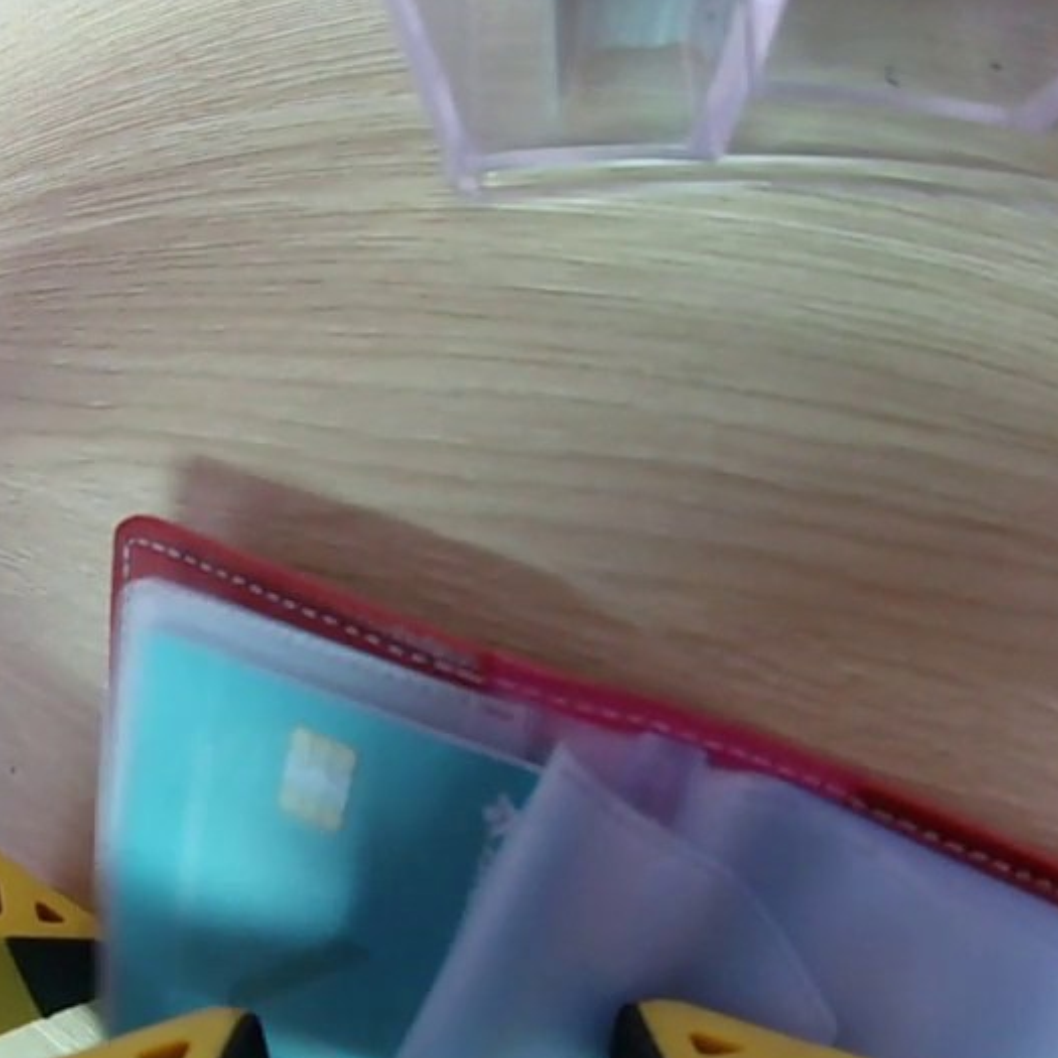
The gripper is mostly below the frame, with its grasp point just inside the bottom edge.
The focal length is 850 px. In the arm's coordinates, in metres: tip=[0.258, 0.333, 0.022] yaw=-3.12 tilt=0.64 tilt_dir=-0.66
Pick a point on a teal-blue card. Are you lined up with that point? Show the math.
Teal-blue card: pixel (297, 841)
Spot straight below the gripper: (458, 1034)
Error right in the picture: about -0.023 m
Error up in the picture: about 0.020 m
Picture right, in the arm's axes = (cos(yaw), sin(yaw)) = (cos(-3.12), sin(-3.12)) = (-1.000, -0.022)
Picture up, in the arm's axes = (-sin(yaw), cos(yaw)) = (0.022, -1.000)
Move = error right * picture right + error up * picture up = -0.023 * (-1.000, -0.022) + 0.020 * (0.022, -1.000) = (0.023, -0.019) m
Goal = tip + move = (0.258, 0.333) + (0.023, -0.019) = (0.281, 0.314) m
Distance to move = sqrt(0.023^2 + (-0.019)^2) = 0.030 m
Lined up (within 0.02 m)? 0.030 >= 0.02, so no
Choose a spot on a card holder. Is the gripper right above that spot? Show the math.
Card holder: pixel (706, 776)
Spot straight below the gripper: (458, 1034)
Error right in the picture: about 0.025 m
Error up in the picture: about 0.032 m
Picture right, in the arm's axes = (cos(yaw), sin(yaw)) = (cos(-3.12), sin(-3.12)) = (-1.000, -0.022)
Picture up, in the arm's axes = (-sin(yaw), cos(yaw)) = (0.022, -1.000)
Move = error right * picture right + error up * picture up = 0.025 * (-1.000, -0.022) + 0.032 * (0.022, -1.000) = (-0.024, -0.033) m
Goal = tip + move = (0.258, 0.333) + (-0.024, -0.033) = (0.234, 0.300) m
Distance to move = sqrt((-0.024)^2 + (-0.033)^2) = 0.041 m
Lined up (within 0.02 m)? 0.041 >= 0.02, so no
